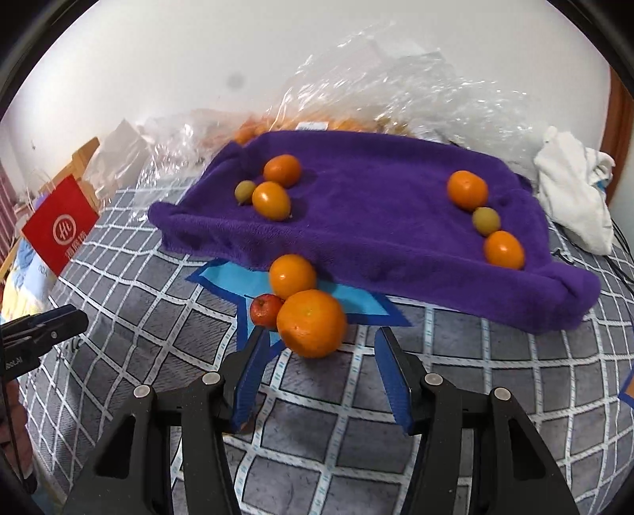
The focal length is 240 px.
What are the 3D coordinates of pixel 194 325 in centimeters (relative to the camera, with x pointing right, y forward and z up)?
(-9.2, 15.7, -4.0)

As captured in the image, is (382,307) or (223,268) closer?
(382,307)

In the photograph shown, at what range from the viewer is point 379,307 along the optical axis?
6.17 inches

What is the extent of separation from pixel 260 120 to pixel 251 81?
0.357ft

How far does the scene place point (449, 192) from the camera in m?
0.206

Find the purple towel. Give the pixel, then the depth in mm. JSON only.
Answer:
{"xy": [376, 222], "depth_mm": 206}

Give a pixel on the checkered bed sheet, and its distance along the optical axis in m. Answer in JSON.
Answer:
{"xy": [159, 316], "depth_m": 0.162}

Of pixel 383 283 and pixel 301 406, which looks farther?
pixel 383 283

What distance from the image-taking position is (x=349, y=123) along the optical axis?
32.2 cm

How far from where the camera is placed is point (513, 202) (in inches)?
7.17

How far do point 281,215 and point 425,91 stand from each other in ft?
1.019

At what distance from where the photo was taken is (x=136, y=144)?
38.6cm

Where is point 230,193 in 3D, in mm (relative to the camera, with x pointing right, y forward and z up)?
(-99, 246, 84)

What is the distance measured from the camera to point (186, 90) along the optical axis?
38.7 centimetres

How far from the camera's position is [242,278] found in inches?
7.21

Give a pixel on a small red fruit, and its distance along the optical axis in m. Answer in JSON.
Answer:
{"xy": [264, 309], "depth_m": 0.143}

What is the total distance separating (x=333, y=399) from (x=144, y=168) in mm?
423

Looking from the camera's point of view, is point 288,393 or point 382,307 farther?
point 382,307

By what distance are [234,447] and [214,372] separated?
2.78 inches

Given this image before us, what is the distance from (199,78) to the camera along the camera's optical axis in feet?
1.196
